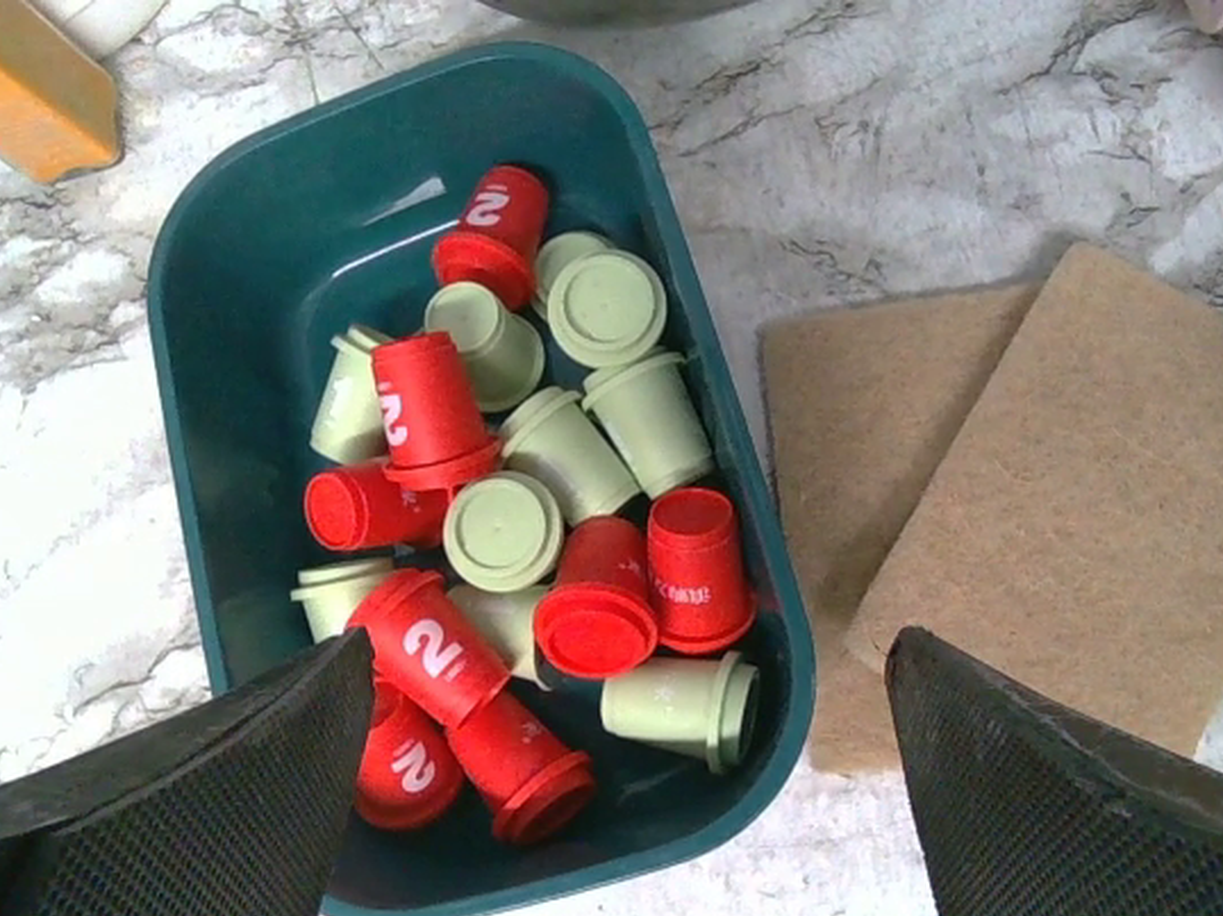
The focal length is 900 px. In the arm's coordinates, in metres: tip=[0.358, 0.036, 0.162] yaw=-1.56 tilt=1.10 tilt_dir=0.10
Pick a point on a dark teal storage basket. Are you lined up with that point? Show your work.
Dark teal storage basket: at (303, 237)
Going straight down, the gripper lands at: (699, 696)
Error right in the image ~ -0.137 m
Error up in the image ~ 0.161 m
Image right, in the arm's axes = (cos(yaw), sin(yaw)) = (cos(-1.56), sin(-1.56)) = (0.011, -1.000)
Image up, in the arm's axes = (-sin(yaw), cos(yaw)) = (1.000, 0.011)
Move = error right * image right + error up * image up = -0.137 * (0.011, -1.000) + 0.161 * (1.000, 0.011) = (0.159, 0.139) m
Goal = tip + move = (0.358, 0.036) + (0.159, 0.139) = (0.517, 0.175) m
Distance to move = sqrt(0.159**2 + 0.139**2) = 0.211 m
Lined up (within 0.02 m)? 0.211 >= 0.02, so no
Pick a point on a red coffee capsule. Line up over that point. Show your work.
Red coffee capsule: at (596, 626)
Going straight down, the gripper lands at: (699, 696)
Error right in the image ~ -0.028 m
Error up in the image ~ 0.019 m
Image right, in the arm's axes = (cos(yaw), sin(yaw)) = (cos(-1.56), sin(-1.56)) = (0.011, -1.000)
Image up, in the arm's axes = (-sin(yaw), cos(yaw)) = (1.000, 0.011)
Move = error right * image right + error up * image up = -0.028 * (0.011, -1.000) + 0.019 * (1.000, 0.011) = (0.019, 0.028) m
Goal = tip + move = (0.358, 0.036) + (0.019, 0.028) = (0.377, 0.064) m
Distance to move = sqrt(0.019**2 + 0.028**2) = 0.034 m
Lined up already (within 0.02 m)? 0.034 >= 0.02, so no
